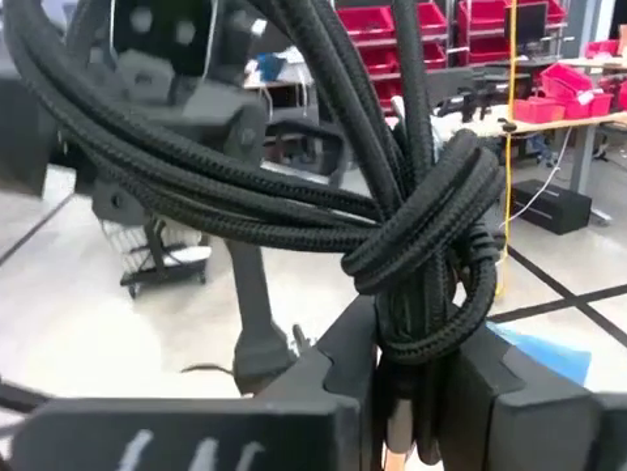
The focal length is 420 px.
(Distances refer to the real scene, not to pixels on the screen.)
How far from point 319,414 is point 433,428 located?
0.059 m

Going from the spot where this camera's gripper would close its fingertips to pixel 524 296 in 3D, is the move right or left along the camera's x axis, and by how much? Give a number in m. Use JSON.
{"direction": "right", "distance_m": 1.075}

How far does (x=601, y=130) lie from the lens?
350.2 centimetres

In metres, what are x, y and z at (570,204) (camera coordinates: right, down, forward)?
(1.645, -0.198, 2.561)

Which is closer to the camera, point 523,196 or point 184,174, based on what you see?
point 184,174

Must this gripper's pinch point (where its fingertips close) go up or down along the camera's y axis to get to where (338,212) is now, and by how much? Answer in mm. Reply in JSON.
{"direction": "up", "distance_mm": 23}

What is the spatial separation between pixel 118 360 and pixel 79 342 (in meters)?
0.320

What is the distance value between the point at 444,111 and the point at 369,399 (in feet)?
8.654

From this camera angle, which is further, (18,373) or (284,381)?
(18,373)

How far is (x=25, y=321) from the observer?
2473 millimetres

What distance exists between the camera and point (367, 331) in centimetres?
8.0

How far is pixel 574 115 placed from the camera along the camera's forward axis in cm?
230.0

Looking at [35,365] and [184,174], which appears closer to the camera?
[184,174]

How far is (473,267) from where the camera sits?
7.7 centimetres

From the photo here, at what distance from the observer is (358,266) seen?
7.4 cm

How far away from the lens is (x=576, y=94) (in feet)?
7.460

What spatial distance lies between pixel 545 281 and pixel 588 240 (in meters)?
0.600

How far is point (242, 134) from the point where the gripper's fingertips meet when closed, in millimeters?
99

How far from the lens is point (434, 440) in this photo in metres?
0.084

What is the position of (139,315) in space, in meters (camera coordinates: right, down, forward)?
(-0.941, 0.437, 2.378)

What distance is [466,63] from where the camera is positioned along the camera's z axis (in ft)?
13.526

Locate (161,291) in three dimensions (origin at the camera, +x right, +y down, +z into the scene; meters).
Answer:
(-0.891, 0.328, 2.575)

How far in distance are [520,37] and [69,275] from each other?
3.906 meters

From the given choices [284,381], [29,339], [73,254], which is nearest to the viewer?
[284,381]

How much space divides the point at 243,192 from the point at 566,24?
5.304 metres

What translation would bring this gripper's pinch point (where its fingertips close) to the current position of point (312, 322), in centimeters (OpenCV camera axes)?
(-1.8, 42.3, 205.2)

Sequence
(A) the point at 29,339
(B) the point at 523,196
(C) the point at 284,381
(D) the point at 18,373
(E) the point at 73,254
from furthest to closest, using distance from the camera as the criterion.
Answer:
(E) the point at 73,254, (B) the point at 523,196, (A) the point at 29,339, (D) the point at 18,373, (C) the point at 284,381
